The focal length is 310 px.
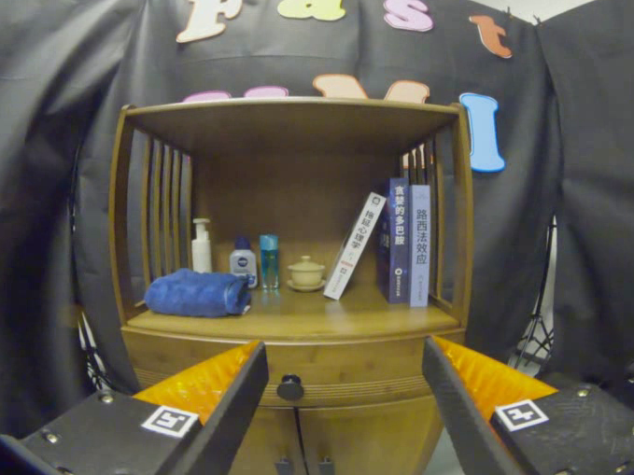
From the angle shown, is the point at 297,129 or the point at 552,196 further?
the point at 552,196

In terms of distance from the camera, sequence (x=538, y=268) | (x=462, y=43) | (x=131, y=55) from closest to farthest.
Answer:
(x=131, y=55) < (x=462, y=43) < (x=538, y=268)

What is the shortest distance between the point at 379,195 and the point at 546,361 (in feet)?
3.891

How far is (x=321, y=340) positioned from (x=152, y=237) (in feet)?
1.270

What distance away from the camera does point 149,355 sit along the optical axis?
38.9cm

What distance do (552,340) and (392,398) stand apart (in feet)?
3.692

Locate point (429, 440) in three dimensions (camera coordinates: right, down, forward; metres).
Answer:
(0.205, 0.463, 0.439)

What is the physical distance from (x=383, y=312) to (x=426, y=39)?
3.254 ft

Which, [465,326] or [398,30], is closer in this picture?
[465,326]

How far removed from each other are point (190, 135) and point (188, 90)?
36.2cm

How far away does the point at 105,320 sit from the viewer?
2.333ft

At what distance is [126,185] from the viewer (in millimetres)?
414

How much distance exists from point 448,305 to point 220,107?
519 millimetres

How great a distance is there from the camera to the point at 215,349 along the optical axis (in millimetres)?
398

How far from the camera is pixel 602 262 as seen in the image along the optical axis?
0.731 m

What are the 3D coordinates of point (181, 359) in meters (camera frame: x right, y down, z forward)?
(-0.207, 0.209, 0.393)

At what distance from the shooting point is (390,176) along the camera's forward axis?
76.1cm

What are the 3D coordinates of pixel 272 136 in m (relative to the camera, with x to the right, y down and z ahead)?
(-0.094, -0.231, 0.581)

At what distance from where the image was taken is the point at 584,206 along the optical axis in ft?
2.555

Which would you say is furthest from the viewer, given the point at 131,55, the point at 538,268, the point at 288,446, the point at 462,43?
the point at 538,268

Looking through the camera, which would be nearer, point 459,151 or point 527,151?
point 459,151

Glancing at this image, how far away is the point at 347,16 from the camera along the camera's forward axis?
2.509ft

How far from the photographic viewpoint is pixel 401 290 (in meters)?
0.558
